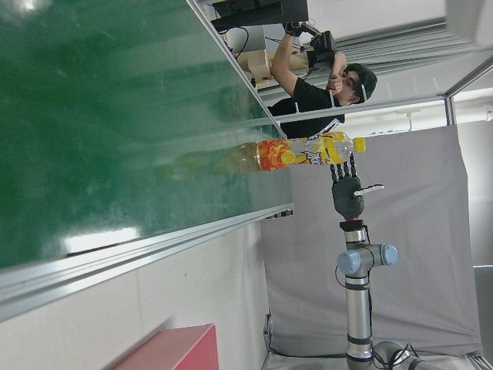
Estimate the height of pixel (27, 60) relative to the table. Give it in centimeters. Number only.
0.0

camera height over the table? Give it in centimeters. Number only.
12.4

